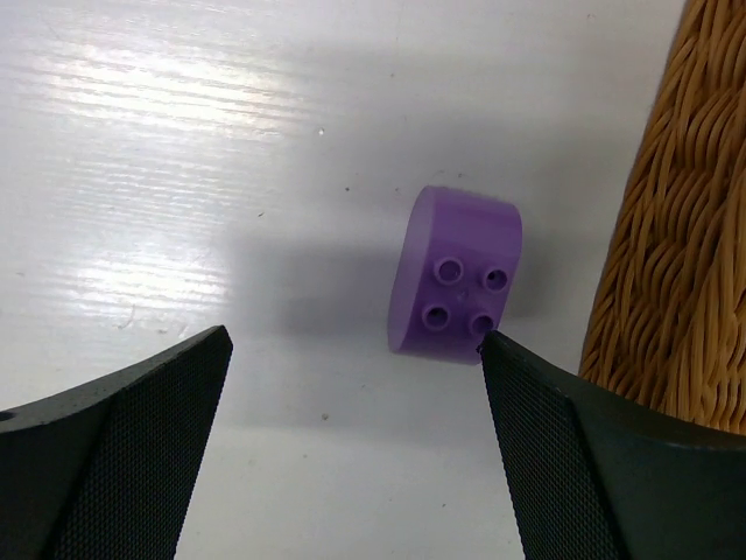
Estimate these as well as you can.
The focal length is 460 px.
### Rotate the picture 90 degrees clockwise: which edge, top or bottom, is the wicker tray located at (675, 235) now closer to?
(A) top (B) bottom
B

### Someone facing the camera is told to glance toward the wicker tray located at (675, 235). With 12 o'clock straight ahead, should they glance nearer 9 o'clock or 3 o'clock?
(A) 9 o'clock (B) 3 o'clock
A

